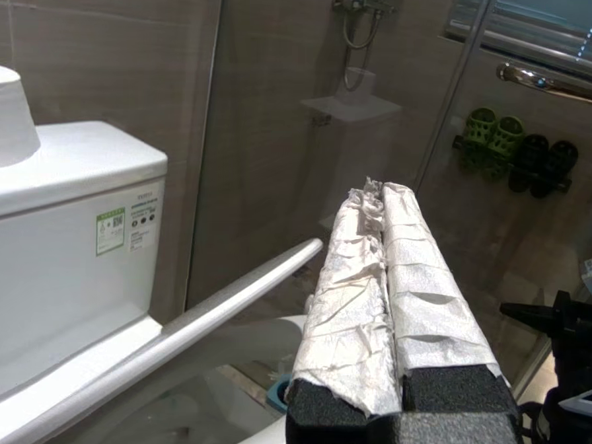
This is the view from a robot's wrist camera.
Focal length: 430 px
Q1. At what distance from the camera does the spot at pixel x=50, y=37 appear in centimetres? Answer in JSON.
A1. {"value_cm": 72.7}

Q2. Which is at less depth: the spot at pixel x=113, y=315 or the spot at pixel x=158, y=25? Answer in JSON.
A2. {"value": "spot at pixel x=113, y=315"}

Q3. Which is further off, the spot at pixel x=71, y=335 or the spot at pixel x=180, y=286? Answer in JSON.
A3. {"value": "spot at pixel x=180, y=286"}

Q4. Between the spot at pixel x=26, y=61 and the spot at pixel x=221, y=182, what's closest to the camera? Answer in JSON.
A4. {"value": "spot at pixel x=26, y=61"}

